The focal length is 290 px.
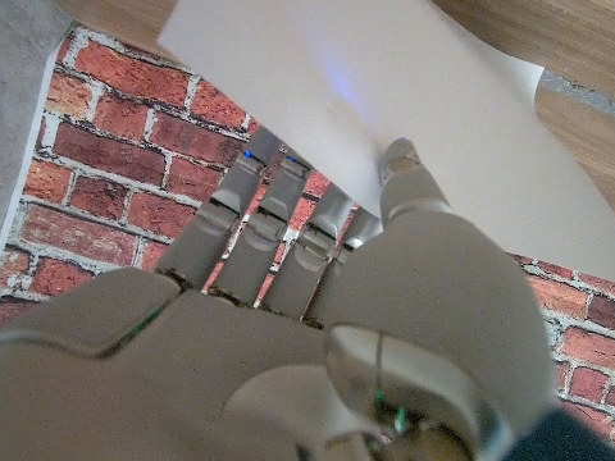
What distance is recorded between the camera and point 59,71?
0.473 meters

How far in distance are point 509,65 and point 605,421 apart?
2.378 ft

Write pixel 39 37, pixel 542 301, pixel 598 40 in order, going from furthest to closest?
pixel 542 301
pixel 39 37
pixel 598 40

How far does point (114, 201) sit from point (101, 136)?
106 millimetres

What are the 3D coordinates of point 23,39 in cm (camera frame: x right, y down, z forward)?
(-40.3, -25.1, 42.2)

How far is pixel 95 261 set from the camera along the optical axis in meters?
0.483

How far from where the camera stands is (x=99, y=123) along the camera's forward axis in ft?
1.638

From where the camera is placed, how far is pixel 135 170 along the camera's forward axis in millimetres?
500

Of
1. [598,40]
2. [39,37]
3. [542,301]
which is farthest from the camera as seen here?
[542,301]

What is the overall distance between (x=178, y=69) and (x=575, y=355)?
0.902 m

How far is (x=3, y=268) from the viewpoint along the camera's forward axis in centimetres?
46.6

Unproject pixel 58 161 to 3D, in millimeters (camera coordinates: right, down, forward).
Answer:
(-413, -104, 486)

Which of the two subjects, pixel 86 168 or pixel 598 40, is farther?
pixel 86 168

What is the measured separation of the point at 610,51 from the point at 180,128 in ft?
1.781

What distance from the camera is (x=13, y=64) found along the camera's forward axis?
1.375 ft

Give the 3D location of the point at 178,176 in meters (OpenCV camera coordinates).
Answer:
(-0.224, -0.087, 0.506)

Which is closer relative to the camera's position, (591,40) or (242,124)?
(591,40)

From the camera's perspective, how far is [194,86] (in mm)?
509

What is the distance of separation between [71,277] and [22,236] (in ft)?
0.312

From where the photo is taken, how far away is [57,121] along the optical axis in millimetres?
480

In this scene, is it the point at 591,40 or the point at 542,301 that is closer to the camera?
the point at 591,40

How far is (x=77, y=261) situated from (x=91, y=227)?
58mm

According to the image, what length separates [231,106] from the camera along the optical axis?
51.7 centimetres
